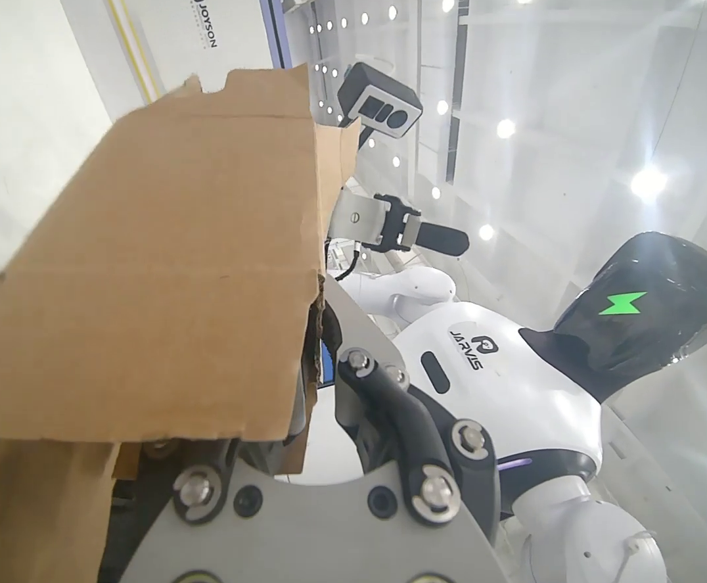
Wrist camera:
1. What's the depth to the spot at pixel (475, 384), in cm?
42.1 cm.
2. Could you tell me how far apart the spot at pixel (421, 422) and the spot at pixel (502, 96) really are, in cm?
554.6 cm.
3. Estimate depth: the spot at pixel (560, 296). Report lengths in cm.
458.8 cm.
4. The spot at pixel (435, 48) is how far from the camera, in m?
4.991 m.
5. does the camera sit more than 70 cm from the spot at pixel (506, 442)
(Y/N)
N.
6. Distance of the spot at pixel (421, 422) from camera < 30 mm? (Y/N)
N.
